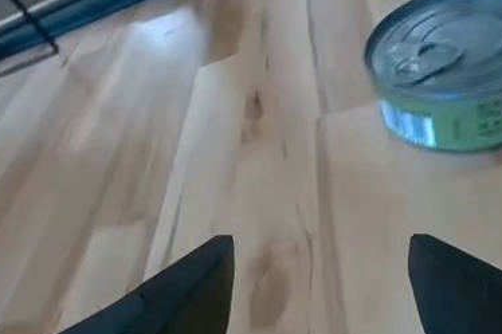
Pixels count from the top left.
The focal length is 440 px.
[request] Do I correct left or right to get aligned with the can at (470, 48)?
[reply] right
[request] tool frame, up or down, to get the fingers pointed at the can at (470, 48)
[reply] up
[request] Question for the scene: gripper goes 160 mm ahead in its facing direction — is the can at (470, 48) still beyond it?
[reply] nope
